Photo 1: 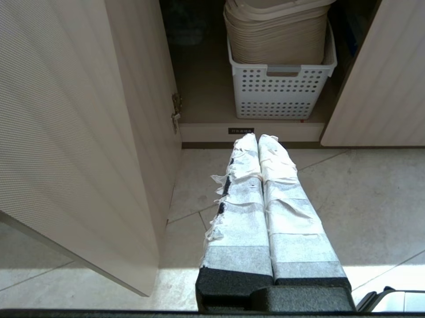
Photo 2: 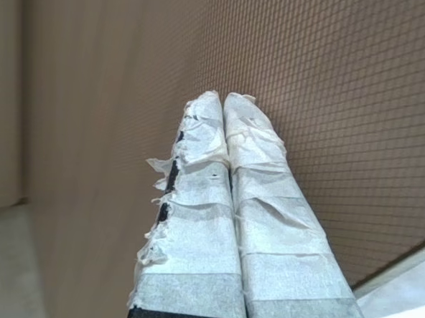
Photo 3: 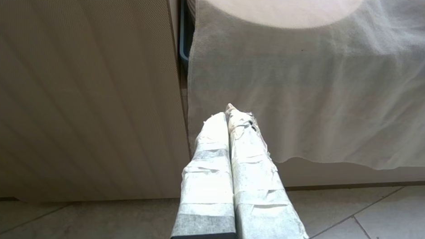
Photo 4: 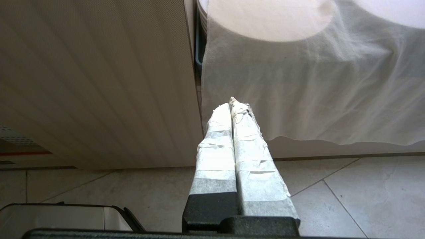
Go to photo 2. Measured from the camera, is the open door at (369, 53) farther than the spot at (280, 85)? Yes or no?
No
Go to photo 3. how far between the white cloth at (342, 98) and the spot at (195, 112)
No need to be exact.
21 centimetres
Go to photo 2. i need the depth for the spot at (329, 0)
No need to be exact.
13 centimetres
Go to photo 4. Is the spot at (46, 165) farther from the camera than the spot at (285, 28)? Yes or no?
Yes
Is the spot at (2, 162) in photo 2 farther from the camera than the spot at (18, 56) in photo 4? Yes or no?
Yes
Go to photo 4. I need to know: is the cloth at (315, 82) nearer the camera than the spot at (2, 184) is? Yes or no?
Yes
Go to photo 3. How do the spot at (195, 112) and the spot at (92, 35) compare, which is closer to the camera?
The spot at (92, 35)
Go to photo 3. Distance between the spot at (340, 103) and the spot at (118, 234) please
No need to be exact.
57 centimetres
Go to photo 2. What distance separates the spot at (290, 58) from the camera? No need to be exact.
15 centimetres
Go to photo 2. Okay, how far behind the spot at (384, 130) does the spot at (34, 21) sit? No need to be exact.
32 centimetres
